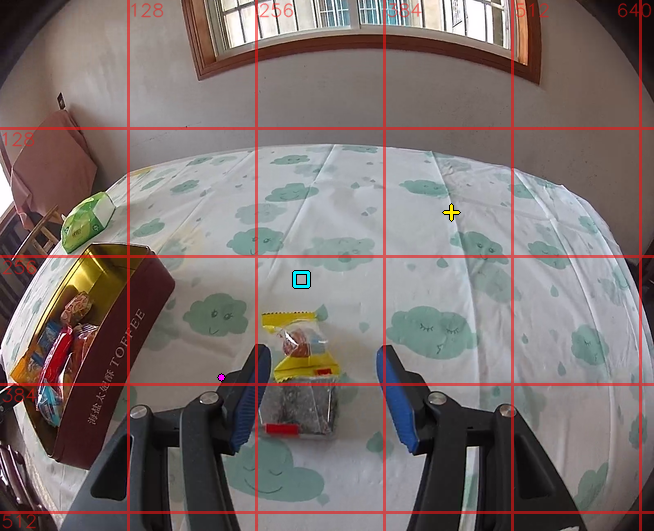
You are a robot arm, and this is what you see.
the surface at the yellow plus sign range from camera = 26.0 cm.
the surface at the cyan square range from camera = 21.9 cm.
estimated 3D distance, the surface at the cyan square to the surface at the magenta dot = 10.6 cm.
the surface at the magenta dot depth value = 16.8 cm.
